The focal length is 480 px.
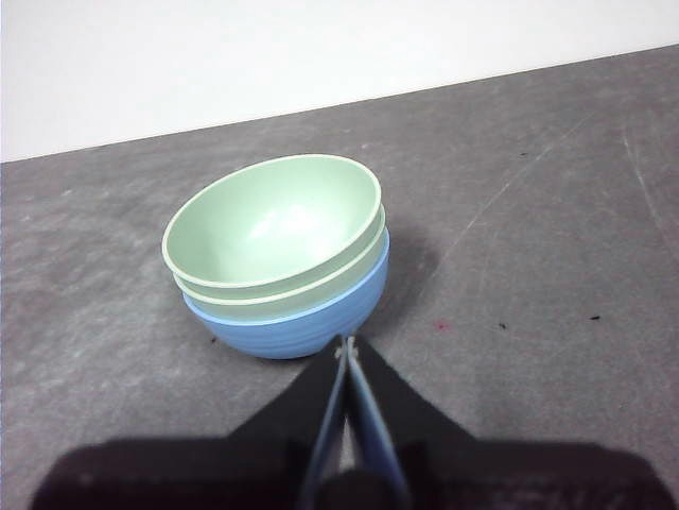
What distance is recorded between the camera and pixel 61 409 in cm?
31.1

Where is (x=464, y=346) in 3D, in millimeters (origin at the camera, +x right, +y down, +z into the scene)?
(69, 56, 286)

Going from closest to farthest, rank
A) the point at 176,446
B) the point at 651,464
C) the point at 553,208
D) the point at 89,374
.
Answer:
the point at 176,446, the point at 651,464, the point at 89,374, the point at 553,208

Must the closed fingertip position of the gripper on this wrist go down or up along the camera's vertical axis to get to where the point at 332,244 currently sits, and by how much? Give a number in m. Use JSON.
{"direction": "up", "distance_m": 0.032}

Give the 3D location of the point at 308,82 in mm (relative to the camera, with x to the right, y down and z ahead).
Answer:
(-61, -263, 738)

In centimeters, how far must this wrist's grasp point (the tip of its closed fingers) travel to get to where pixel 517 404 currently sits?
15.1

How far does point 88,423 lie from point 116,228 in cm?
28.6

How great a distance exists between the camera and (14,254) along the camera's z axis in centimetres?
53.1

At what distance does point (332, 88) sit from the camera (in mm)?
739

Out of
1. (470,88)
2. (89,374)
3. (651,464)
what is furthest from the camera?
(470,88)

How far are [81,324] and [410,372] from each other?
27.4 cm

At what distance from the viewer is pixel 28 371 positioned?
0.350 meters

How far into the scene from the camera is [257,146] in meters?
0.668

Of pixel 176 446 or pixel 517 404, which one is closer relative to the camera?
pixel 176 446

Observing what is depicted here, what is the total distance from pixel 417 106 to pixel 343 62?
0.140 metres

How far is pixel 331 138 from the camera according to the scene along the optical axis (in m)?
0.631

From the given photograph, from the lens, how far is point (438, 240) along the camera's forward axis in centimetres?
38.3

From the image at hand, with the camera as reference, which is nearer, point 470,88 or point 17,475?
point 17,475

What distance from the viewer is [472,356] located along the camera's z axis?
27.8 centimetres

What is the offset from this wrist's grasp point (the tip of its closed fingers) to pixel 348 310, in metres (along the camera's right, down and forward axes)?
(0.000, 0.007, 0.137)

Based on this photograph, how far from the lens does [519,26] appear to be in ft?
2.167

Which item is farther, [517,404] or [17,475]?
[17,475]

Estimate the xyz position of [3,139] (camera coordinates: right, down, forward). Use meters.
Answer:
(-0.605, -0.200, 0.842)

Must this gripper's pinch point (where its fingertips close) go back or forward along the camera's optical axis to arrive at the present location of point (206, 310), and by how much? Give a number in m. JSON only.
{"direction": "forward", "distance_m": 0.134}

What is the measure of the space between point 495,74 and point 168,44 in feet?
1.611

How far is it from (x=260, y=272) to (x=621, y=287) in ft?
0.813

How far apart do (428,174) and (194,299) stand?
29.5cm
